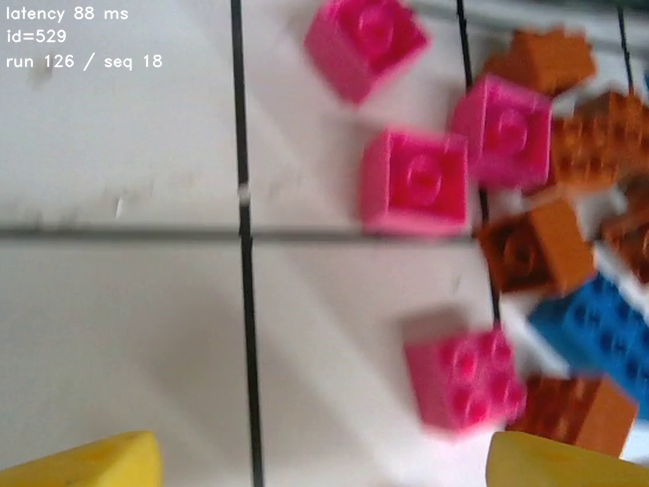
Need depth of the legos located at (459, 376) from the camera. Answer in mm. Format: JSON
{"result_mm": 150}
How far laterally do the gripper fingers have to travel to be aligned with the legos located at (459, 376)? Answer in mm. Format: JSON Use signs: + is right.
{"right_mm": 45}
